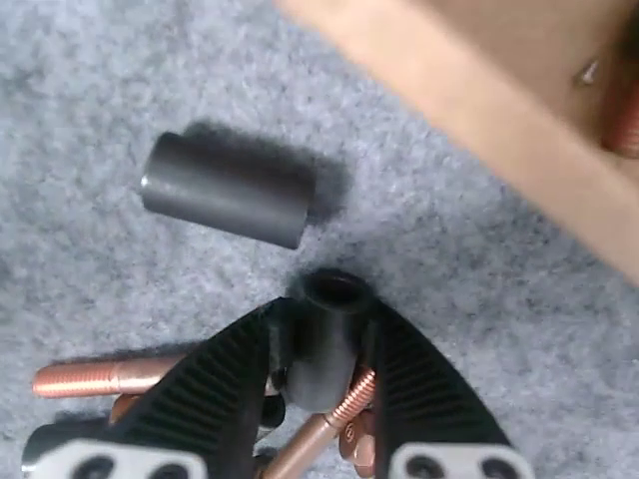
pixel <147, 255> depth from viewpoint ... 12 cm
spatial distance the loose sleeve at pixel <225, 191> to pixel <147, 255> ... 4 cm
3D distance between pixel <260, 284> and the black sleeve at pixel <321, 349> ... 3 cm
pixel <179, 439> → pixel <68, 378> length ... 7 cm
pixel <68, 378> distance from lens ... 13 cm
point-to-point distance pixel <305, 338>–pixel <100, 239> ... 6 cm
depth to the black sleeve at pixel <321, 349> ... 11 cm
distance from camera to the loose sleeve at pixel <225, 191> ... 9 cm
